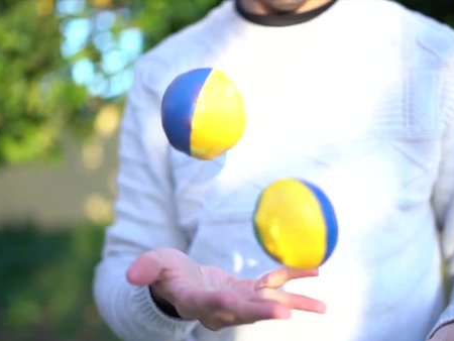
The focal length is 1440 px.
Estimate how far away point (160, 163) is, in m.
1.232
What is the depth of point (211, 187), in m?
1.195
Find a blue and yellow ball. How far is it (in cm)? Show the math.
Location: (203, 113)
Opposite edges: (196, 69), (210, 158)
Apparent span = sqrt((210 - 196)^2 + (158 - 69)^2) = 90 px
Physical span: about 6.7 cm
Depth = focal length * physical span / apparent span = 1440 * 6.7 / 90 = 107.2 cm
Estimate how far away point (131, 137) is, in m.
1.262
